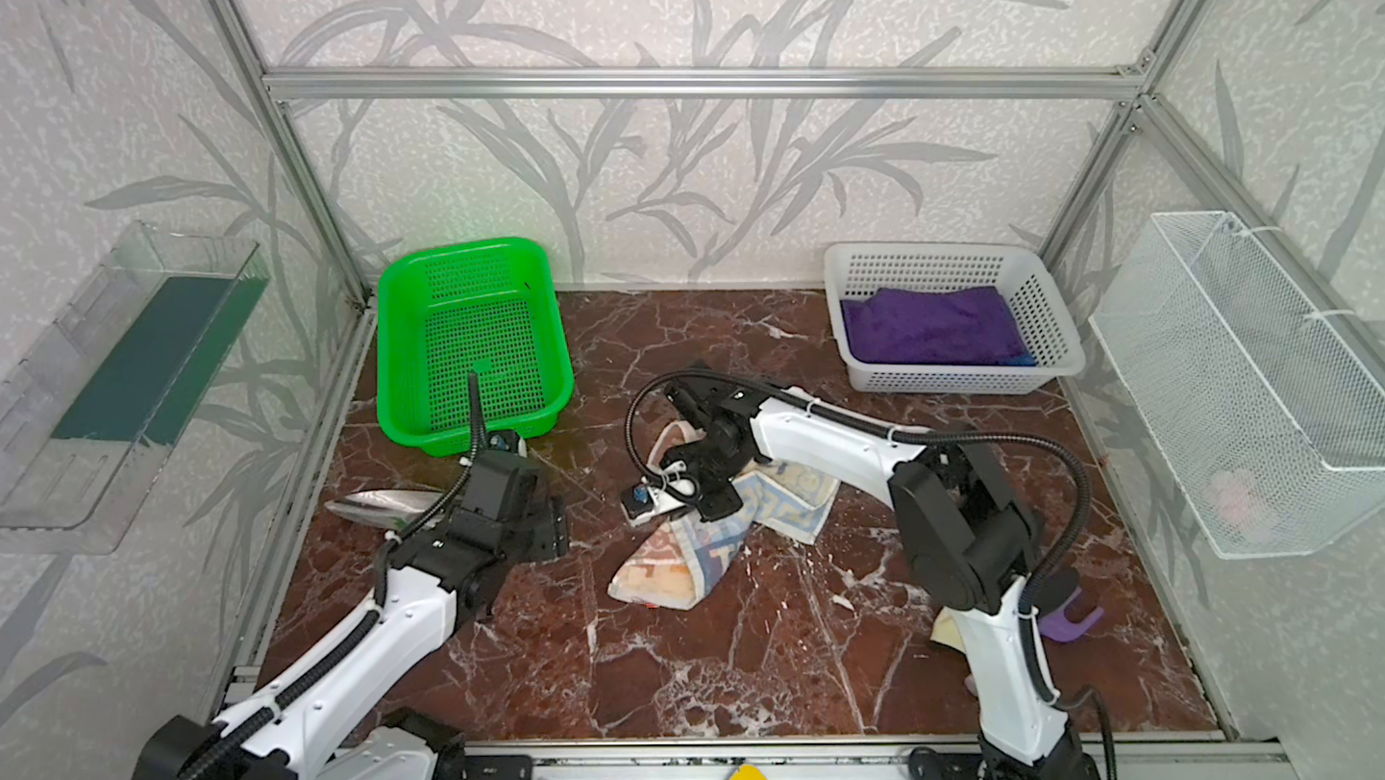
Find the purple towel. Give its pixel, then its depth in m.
(968, 323), 1.152 m
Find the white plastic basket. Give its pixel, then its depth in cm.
(1016, 269), 117.1 cm
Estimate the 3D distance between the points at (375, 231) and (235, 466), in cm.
43.6
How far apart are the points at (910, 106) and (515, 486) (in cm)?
78.0
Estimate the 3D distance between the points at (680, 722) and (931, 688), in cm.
29.6
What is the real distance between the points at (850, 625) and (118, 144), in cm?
98.4
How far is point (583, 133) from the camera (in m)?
1.052
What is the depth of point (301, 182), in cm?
106.3
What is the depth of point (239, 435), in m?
0.951
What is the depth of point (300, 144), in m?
1.033
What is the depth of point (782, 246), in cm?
122.7
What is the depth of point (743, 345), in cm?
116.9
